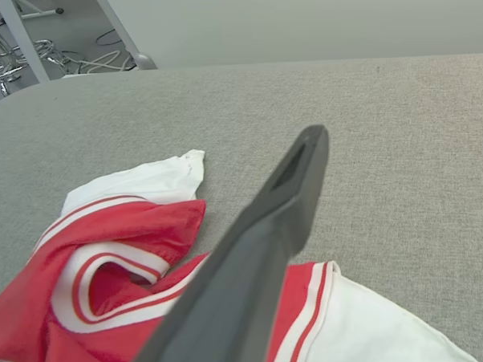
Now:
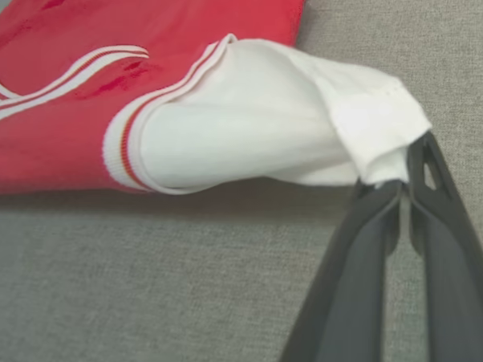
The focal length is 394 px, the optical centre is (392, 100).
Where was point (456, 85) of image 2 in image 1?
out of view
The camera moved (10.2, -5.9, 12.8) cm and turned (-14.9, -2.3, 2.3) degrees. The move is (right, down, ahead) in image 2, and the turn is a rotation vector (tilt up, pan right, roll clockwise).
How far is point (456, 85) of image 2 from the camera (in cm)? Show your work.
Match in image 1: out of view, so can't triangulate
Depth by eye ~ 20.6 cm
